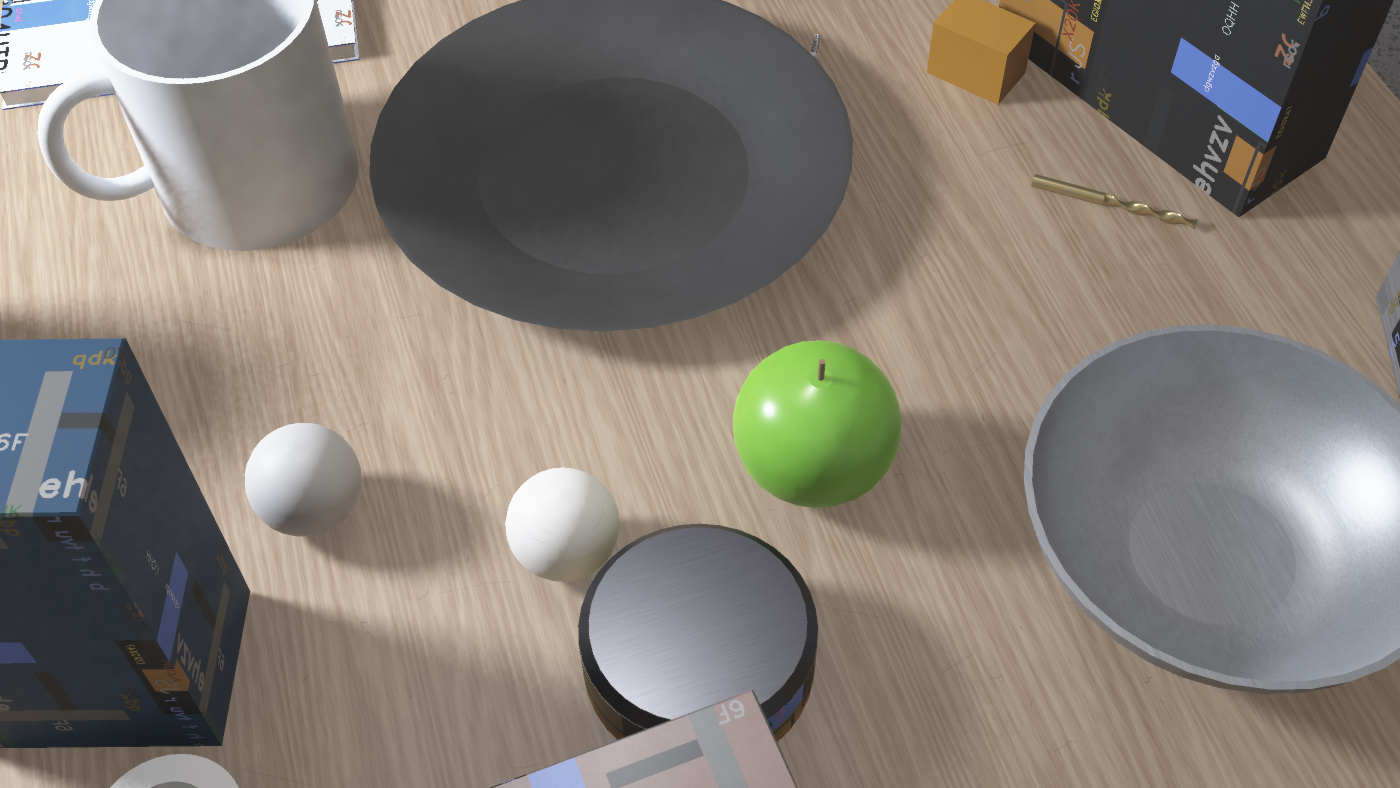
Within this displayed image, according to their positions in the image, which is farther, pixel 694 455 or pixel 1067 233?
pixel 1067 233

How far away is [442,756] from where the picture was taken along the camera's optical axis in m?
0.568

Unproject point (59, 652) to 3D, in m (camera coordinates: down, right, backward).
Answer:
(0.083, -0.206, -0.511)

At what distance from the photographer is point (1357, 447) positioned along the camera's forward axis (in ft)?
2.002

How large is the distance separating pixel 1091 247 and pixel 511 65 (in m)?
0.286

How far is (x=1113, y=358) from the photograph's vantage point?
61.7 cm

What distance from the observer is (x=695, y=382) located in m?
0.664

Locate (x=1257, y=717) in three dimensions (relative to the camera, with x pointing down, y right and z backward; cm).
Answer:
(11.7, 20.1, -57.3)

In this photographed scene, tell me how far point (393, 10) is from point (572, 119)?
0.127 m

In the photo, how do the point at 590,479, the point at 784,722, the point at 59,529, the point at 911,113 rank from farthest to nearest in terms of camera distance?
the point at 911,113 > the point at 590,479 > the point at 784,722 > the point at 59,529

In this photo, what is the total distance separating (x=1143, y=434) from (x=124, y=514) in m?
0.382

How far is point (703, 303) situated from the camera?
66.3 centimetres

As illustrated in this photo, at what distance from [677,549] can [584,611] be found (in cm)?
4.1

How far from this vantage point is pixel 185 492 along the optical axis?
534mm

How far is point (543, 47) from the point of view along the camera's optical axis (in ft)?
2.524

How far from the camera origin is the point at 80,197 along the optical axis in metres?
0.731

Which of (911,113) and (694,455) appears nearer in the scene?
(694,455)
